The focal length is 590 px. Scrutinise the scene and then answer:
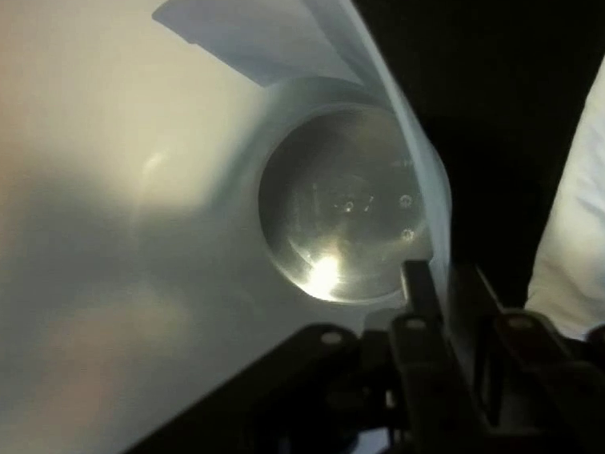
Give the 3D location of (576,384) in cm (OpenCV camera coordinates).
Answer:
(4.6, 2.7, 9.6)

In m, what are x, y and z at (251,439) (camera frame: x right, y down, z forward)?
(-0.008, 0.034, 0.094)

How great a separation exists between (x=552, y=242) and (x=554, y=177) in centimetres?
5.4

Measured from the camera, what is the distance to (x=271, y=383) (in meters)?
0.107

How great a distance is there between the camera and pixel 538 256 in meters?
0.462

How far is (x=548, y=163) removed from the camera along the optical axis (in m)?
0.466

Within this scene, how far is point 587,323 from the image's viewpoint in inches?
17.25

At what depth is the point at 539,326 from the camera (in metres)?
0.125

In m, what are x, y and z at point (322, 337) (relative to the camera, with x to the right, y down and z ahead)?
(0.004, 0.023, 0.120)

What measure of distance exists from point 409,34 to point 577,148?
16.2 cm

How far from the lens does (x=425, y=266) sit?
159mm

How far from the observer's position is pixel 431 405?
0.092 metres

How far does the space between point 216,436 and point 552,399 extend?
5.5cm

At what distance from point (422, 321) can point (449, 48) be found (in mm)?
392

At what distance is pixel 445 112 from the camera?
47.4cm

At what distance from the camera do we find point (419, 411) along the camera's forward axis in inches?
3.60

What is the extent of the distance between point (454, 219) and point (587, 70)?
6.21 inches
